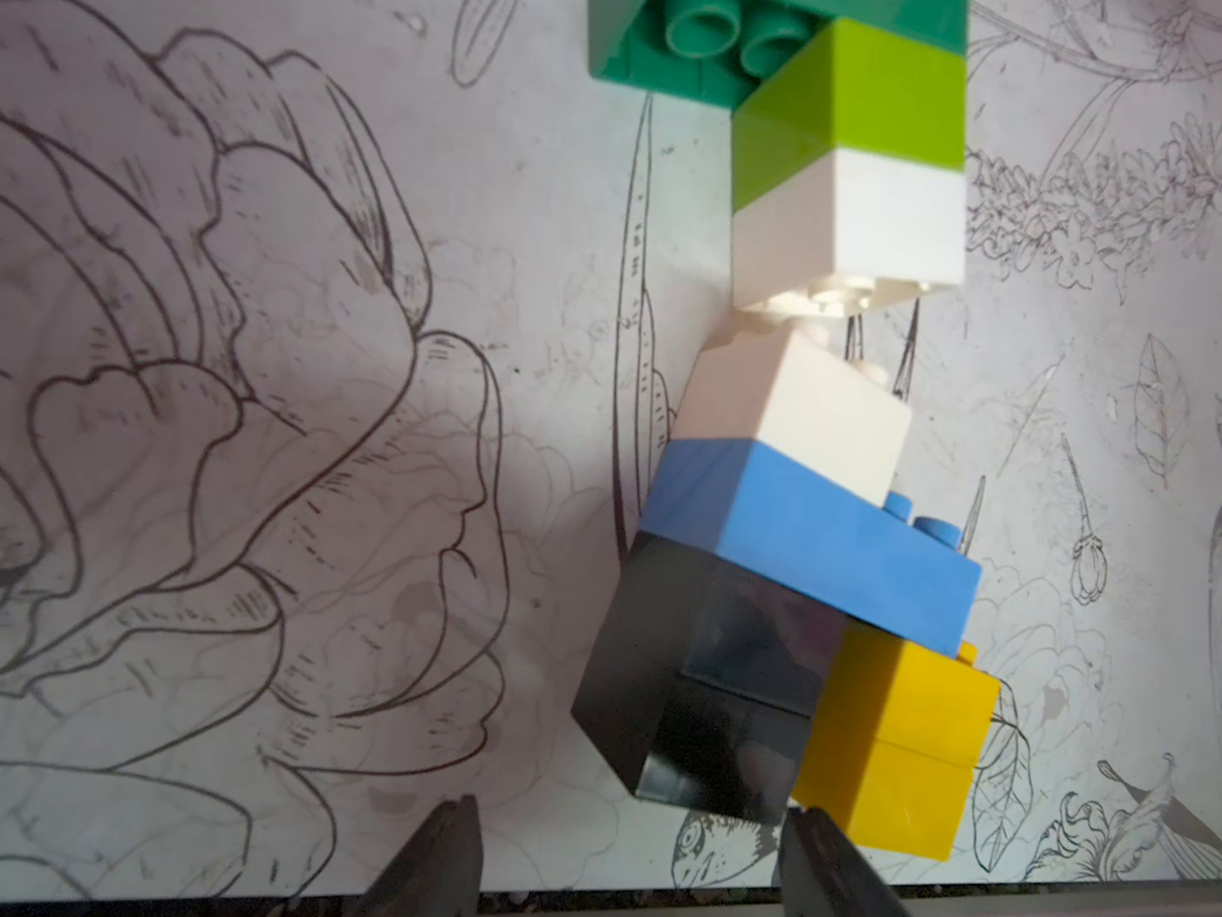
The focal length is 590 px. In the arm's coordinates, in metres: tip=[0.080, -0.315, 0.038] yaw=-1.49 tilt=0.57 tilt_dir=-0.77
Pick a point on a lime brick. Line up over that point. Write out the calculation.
Lime brick: at (869, 92)
Spot straight below the gripper: (572, 750)
Offset right in the picture ~ 0.044 m
Offset up in the picture ~ 0.115 m
Picture right, in the arm's axes = (cos(yaw), sin(yaw)) = (cos(-1.49), sin(-1.49)) = (0.081, -0.997)
Picture up, in the arm's axes = (-sin(yaw), cos(yaw)) = (0.997, 0.081)
Move = offset right * picture right + offset up * picture up = 0.044 * (0.081, -0.997) + 0.115 * (0.997, 0.081) = (0.118, -0.035) m
Target = tip + move = (0.080, -0.315) + (0.118, -0.035) = (0.198, -0.350) m
Length of the move = sqrt(0.118**2 + (-0.035)**2) = 0.123 m
Lined up already (within 0.02 m)? 0.123 >= 0.02, so no
